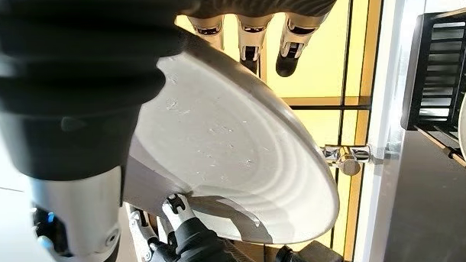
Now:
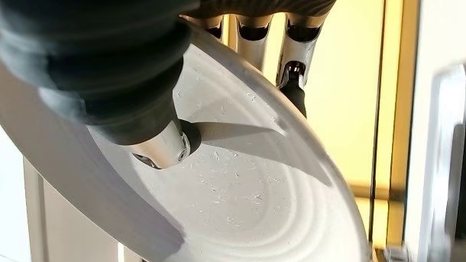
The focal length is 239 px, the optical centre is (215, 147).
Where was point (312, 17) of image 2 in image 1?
on the gripper
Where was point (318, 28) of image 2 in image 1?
on the gripper
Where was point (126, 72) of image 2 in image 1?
on the gripper
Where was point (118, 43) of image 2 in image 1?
on the gripper
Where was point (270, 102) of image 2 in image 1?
moved
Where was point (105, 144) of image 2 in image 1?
hidden
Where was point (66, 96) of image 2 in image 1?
on the gripper
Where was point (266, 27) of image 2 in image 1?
on the gripper
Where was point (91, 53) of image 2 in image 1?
on the gripper
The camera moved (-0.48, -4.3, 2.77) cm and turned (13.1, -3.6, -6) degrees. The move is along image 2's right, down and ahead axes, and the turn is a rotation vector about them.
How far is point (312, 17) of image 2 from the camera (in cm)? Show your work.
In image 1: it moves with the camera, so can't triangulate
Depth by eye ~ 9.0 cm
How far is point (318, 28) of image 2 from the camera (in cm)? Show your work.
In image 1: it moves with the camera, so can't triangulate
Depth by eye ~ 10.2 cm
